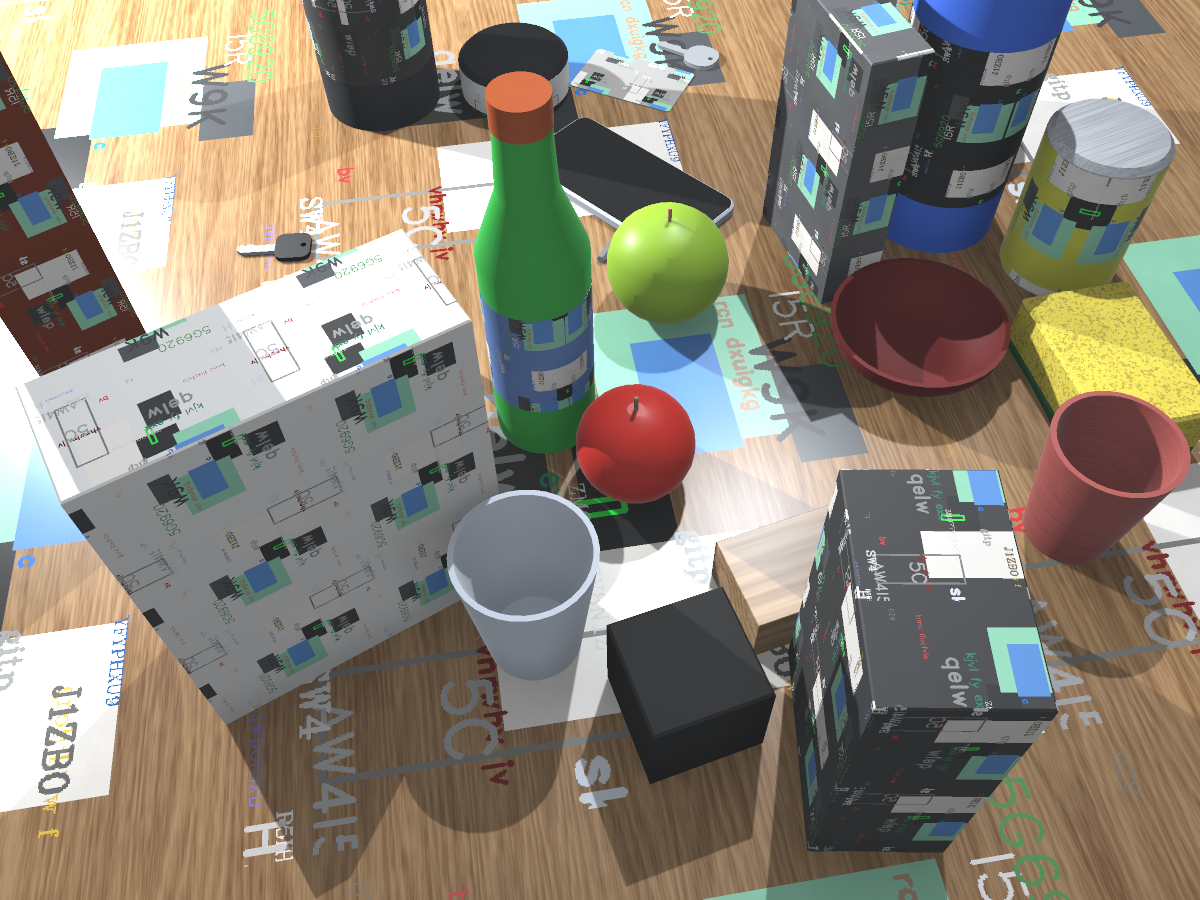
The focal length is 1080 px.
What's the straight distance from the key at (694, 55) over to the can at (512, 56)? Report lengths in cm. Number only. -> 15.3
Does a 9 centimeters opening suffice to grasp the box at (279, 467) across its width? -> no
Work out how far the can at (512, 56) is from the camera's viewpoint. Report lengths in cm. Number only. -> 82.9
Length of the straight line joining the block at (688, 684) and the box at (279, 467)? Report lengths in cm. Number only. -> 20.5
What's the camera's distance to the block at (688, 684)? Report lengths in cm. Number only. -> 49.5
